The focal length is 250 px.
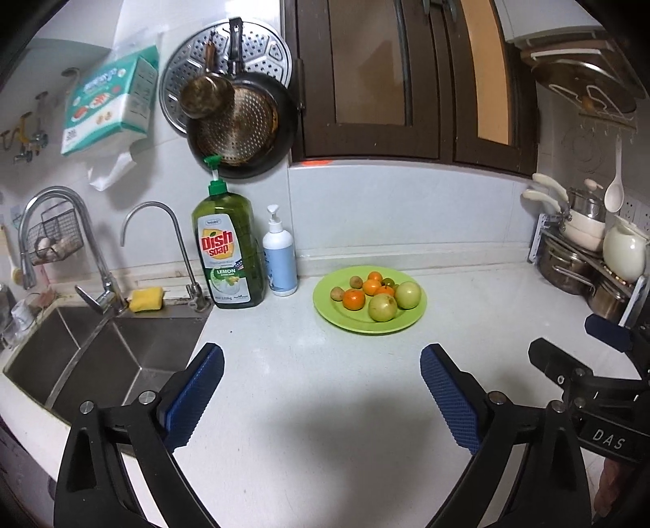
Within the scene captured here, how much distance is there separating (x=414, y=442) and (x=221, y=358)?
0.259 m

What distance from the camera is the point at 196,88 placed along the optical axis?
292mm

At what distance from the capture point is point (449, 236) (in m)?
0.571

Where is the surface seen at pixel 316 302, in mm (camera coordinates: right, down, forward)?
(-10, 50, 462)

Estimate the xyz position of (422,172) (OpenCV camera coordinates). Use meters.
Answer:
(0.222, -0.229, 0.489)

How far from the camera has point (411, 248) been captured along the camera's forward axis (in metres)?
0.579

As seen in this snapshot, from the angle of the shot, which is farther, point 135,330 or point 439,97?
point 135,330

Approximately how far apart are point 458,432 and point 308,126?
585mm

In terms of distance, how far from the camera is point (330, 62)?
0.412m

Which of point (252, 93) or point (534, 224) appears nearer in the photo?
point (252, 93)

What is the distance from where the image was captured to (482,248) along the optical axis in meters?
0.580

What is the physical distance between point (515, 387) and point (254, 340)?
43.8cm

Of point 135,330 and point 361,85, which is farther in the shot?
point 135,330

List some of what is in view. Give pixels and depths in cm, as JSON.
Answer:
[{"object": "dish soap bottle", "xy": [228, 252], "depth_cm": 42.0}]

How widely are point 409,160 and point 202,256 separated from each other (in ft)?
1.667

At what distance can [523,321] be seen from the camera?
38.7 centimetres

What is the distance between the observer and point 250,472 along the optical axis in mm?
209

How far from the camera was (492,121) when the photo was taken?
1.568 feet
